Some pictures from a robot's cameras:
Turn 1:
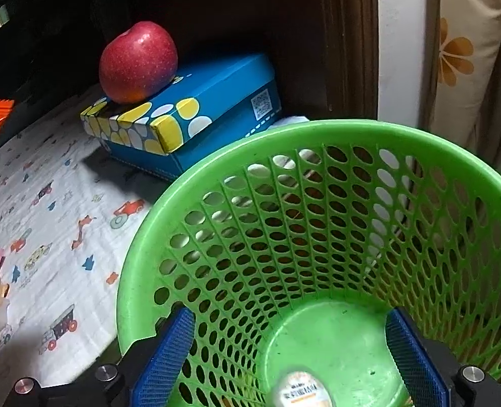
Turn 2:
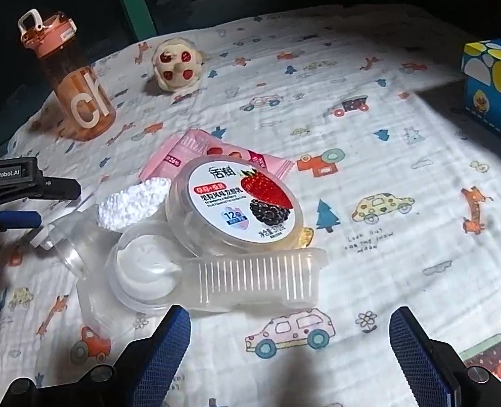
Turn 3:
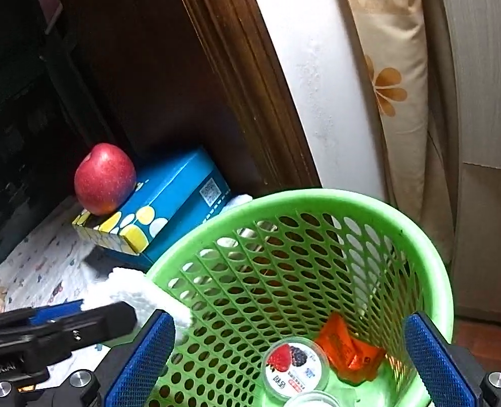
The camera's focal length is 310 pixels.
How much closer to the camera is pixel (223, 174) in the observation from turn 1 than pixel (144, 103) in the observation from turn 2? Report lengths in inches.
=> 9.0 inches
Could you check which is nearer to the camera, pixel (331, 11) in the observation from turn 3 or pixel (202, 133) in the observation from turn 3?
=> Pixel (202, 133) in the observation from turn 3
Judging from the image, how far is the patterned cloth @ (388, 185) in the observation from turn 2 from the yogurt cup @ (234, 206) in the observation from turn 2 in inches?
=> Approx. 5.1 inches
